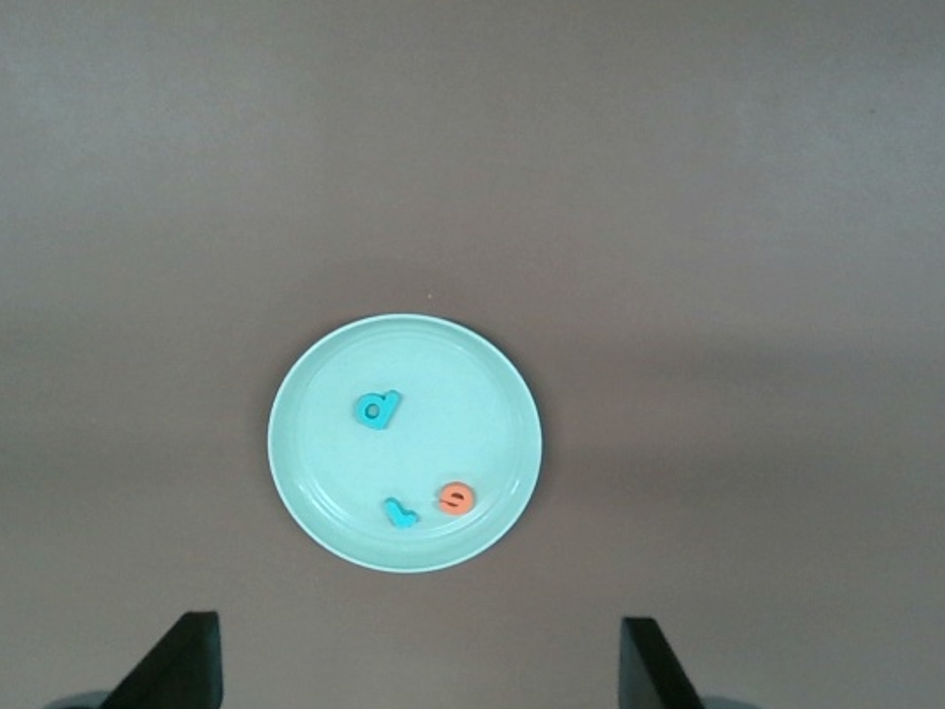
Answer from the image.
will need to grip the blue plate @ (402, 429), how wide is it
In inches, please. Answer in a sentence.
The width across the blue plate @ (402, 429) works out to 7.7 inches.
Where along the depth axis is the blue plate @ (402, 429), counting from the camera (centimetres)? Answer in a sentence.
In this image, the depth of the blue plate @ (402, 429) is roughly 51.4 centimetres.
